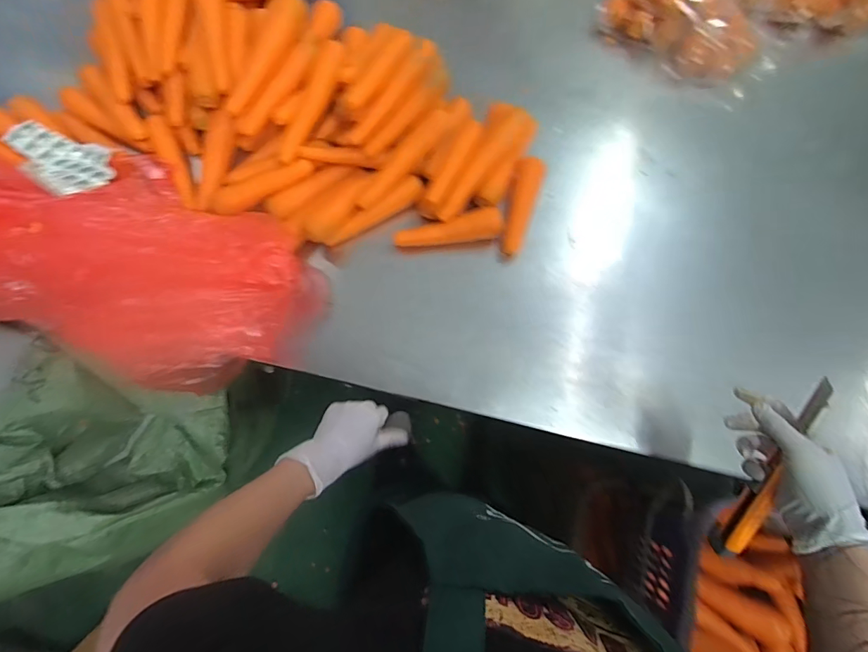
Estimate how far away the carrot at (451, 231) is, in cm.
63.9
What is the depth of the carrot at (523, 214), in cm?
64.9
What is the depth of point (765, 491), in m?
0.411
